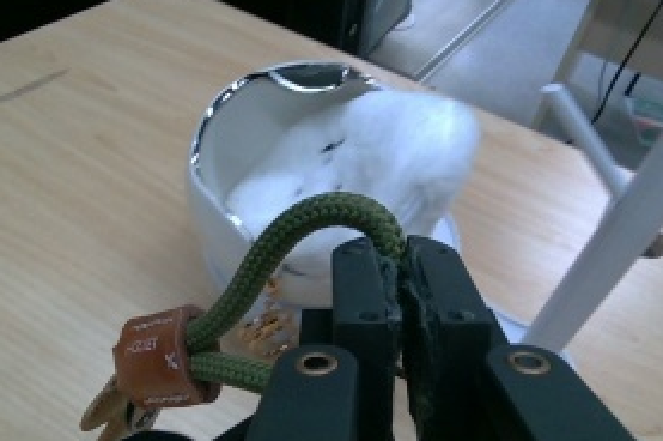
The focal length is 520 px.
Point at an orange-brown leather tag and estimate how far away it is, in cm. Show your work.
Position in the image: (156, 382)
Opposite edges: (153, 315), (172, 406)
Apparent size = sqrt((172 - 153)**2 + (406 - 315)**2) = 93 px
Real size ~ 2.4 cm
Depth = focal length * real size / apparent size = 520 * 2.4 / 93 = 13.4 cm
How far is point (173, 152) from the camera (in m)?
0.392
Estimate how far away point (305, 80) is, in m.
0.265
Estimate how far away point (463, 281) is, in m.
0.089
